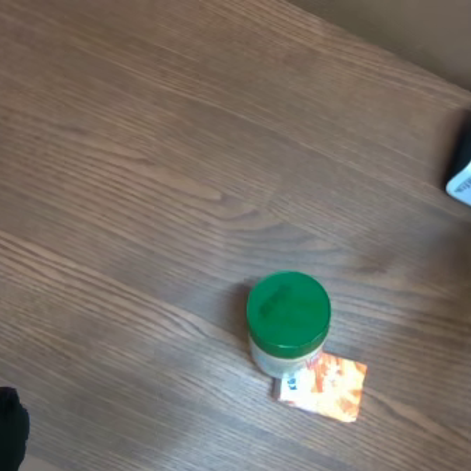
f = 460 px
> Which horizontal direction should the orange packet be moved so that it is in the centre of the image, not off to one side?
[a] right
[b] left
b
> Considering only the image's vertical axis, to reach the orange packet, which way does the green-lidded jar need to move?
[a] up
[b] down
b
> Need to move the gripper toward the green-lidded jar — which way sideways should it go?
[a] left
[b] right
b
